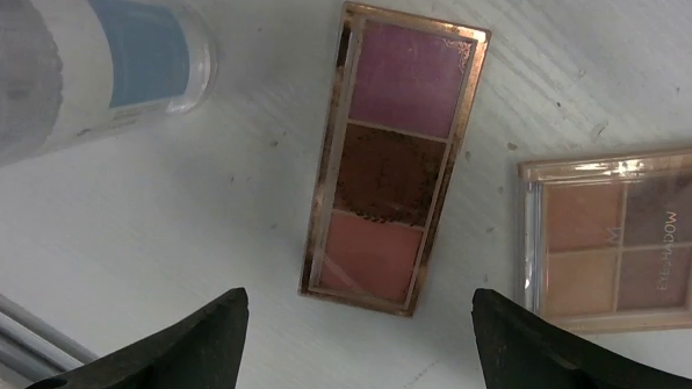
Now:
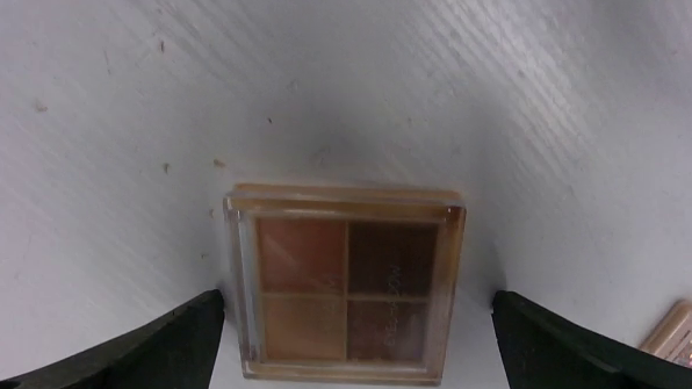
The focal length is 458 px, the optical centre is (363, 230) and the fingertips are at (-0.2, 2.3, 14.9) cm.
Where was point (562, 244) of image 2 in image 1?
out of view
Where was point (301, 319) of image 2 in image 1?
[579, 275]
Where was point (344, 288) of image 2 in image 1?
[620, 241]
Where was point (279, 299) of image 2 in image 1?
[561, 257]
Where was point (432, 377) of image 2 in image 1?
out of view
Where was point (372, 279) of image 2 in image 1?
[645, 230]
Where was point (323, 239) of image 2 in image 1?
[603, 199]
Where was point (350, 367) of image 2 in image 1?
[618, 316]
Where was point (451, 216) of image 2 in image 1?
out of view
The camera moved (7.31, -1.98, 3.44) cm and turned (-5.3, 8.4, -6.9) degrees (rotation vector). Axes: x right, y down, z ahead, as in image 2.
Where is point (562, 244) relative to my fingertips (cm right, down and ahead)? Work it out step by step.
In image 1: out of view, so can't triangulate
Depth by eye ≈ 13.5 cm
Right of the camera = (x - centre x) · depth / focal length = (562 - 363) · 13.5 / 458 = 5.9 cm
Down from the camera = (y - centre y) · depth / focal length = (244 - 230) · 13.5 / 458 = 0.4 cm
From the fingertips = (right, down, depth) - fingertips = (5.9, 0.4, 13.5) - (-0.2, 2.3, 14.9) = (6.1, -1.9, -1.4) cm
Would the fingertips close on that exact spot? no
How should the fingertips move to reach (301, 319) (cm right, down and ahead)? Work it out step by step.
In image 1: (579, 275)
Lens distortion: small
Corrected for the turn = (579, 275) rotated by (5.3, -8.4, 6.9) degrees = (497, 251)
Shift in x = 497 - 301 = 196 px
Pixels from centre = 497 - 363 = 134 px
Depth = (focal length · move right - pixels from centre · move ahead) / shift = (458 · 7.31 - 134 · 3.44) / 196 = (3347.98 - 460.96) / 196 = 2887.02 / 196 = 14.7 cm
Right of the camera = (x - centre x) · depth / focal length = (301 - 363) · 14.7 / 458 = -2.0 cm
Down from the camera = (y - centre y) · depth / focal length = (319 - 230) · 14.7 / 458 = 2.9 cm
From the fingertips = (right, down, depth) - fingertips = (-2.0, 2.9, 14.7) - (-0.2, 2.3, 14.9) = (-1.8, 0.6, -0.2) cm
Would the fingertips close on that exact spot? yes
